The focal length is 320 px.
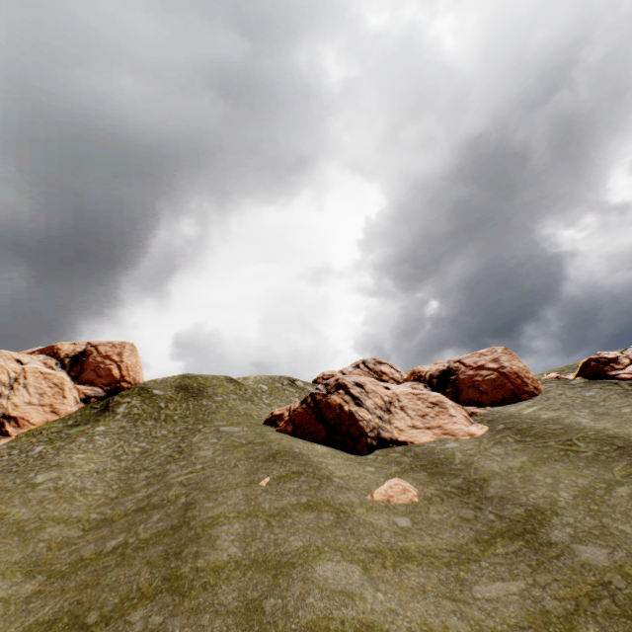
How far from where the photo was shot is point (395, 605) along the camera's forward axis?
958 cm

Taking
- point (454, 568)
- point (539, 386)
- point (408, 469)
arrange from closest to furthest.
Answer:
1. point (454, 568)
2. point (408, 469)
3. point (539, 386)

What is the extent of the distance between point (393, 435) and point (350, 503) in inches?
382

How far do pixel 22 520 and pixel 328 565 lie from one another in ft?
54.7

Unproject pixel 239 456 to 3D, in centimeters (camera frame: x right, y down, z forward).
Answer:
(-536, 986, 2214)

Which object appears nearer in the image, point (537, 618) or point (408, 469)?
point (537, 618)

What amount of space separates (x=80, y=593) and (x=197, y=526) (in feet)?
13.9

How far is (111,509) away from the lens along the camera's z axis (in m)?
17.9

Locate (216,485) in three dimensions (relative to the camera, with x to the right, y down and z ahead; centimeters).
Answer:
(-569, 971, 1812)

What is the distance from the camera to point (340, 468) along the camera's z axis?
772 inches

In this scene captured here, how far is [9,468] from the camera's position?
77.0 feet

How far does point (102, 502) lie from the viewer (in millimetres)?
18766

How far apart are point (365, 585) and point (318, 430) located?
15.9 metres

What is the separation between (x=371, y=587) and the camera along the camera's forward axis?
10.2m

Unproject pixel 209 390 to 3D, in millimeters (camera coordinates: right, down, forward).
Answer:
(-13658, 9592, 40656)

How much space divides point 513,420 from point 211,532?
67.6ft

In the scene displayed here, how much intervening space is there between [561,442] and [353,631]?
51.9 ft

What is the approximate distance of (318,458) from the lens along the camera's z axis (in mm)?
20906

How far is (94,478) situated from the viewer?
21547 mm

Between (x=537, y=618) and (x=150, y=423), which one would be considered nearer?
(x=537, y=618)

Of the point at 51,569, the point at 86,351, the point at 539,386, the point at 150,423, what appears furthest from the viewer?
the point at 86,351

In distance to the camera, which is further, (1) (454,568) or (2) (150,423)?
(2) (150,423)

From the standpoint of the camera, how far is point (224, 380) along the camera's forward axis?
145ft
